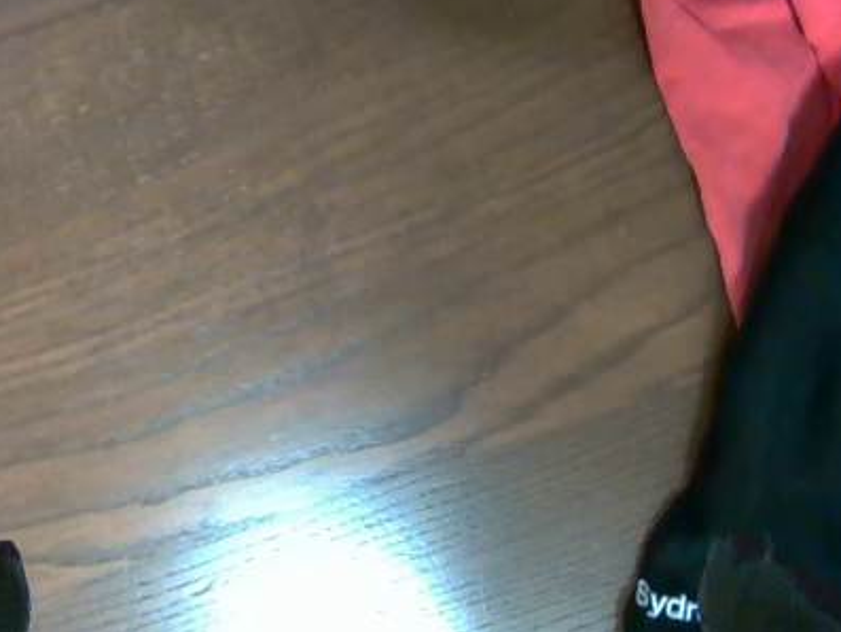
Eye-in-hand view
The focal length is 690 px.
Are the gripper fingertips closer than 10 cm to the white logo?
No.
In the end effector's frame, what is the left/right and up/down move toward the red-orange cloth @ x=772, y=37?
13.4 cm right, 7.0 cm up.
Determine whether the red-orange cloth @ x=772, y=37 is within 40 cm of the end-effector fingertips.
Yes.
